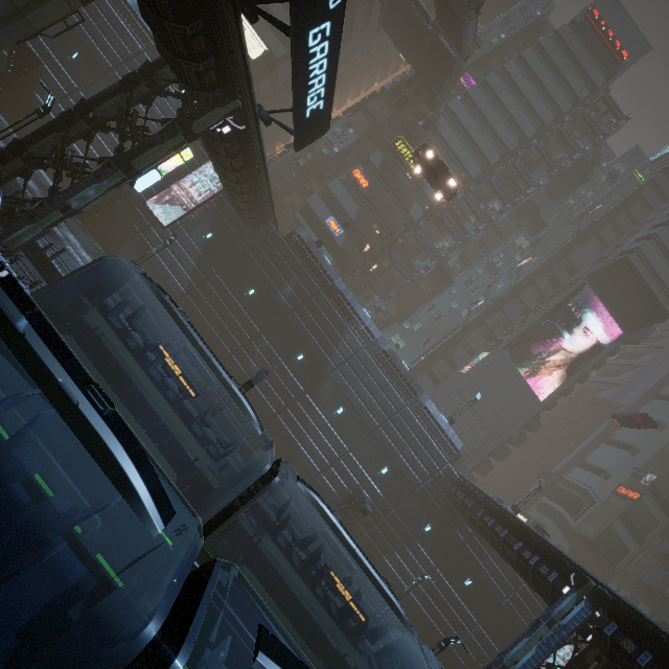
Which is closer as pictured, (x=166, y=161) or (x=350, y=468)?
(x=166, y=161)

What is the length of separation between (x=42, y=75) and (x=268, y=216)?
2030cm

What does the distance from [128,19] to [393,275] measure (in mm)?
34431

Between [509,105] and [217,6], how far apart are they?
4273 centimetres

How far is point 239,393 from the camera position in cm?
1077

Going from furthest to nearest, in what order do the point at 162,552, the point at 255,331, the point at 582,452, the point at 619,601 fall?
the point at 582,452 > the point at 255,331 > the point at 619,601 > the point at 162,552

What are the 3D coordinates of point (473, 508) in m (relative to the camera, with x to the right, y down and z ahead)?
(10.03, 12.61, 24.23)

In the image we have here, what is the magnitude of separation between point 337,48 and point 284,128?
3.63 metres

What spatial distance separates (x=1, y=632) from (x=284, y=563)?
742 centimetres

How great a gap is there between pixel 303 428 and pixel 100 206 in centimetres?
2341

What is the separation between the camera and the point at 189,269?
87.5ft

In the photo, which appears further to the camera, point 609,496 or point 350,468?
point 609,496

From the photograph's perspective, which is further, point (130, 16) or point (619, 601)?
point (130, 16)

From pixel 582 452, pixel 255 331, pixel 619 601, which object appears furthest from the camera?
pixel 582 452

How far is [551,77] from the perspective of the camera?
136 feet

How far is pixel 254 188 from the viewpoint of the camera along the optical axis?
21250mm

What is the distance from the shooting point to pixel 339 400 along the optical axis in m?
27.6

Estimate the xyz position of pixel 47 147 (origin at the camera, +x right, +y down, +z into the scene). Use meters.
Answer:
(-12.02, -7.81, 14.01)

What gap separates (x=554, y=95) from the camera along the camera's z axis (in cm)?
4150

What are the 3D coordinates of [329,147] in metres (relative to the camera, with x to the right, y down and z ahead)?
(-0.56, -22.19, 39.78)

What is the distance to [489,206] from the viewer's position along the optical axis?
43.1 m

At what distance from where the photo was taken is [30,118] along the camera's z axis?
26.2 m

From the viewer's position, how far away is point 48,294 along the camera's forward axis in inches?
375
